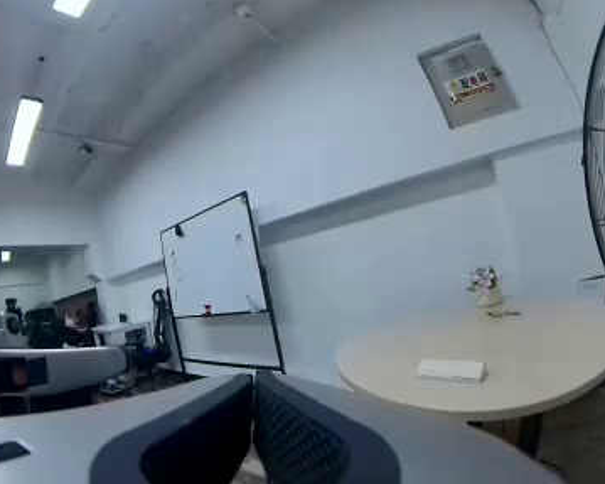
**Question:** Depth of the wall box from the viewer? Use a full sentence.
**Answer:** The wall box lies at roughly 1.36m from the camera.

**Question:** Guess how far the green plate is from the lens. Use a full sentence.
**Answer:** The camera can't see the green plate from here.

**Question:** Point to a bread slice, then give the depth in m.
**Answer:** This image doesn't seem to have a bread slice in it.

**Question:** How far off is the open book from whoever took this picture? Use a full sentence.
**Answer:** I don't see the open book anywhere in the frame.

